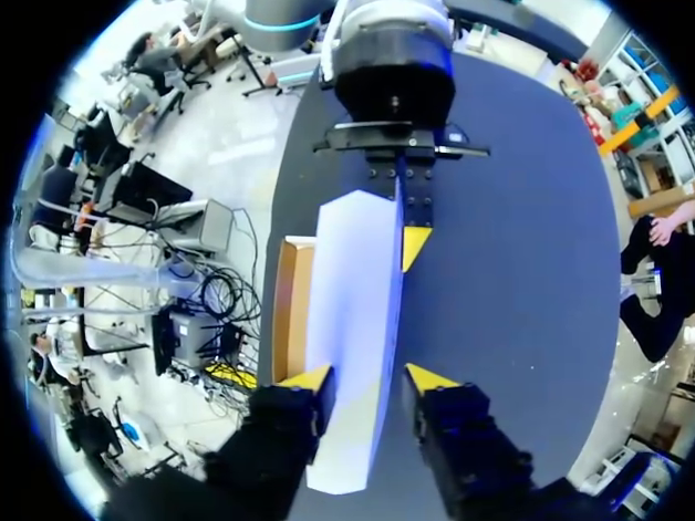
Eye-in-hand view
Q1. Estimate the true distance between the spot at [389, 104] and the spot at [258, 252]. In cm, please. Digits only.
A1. 103.6

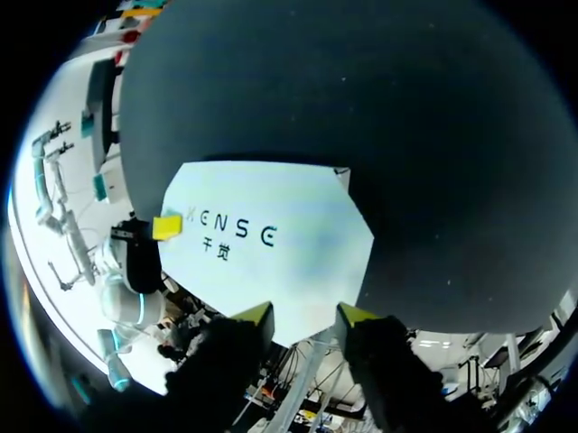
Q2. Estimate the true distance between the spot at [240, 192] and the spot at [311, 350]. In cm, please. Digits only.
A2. 106.2

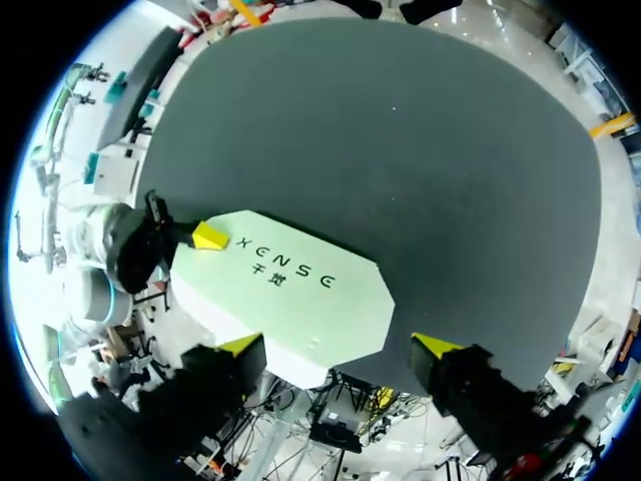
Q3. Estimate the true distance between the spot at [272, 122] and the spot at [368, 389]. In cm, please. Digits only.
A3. 124.3

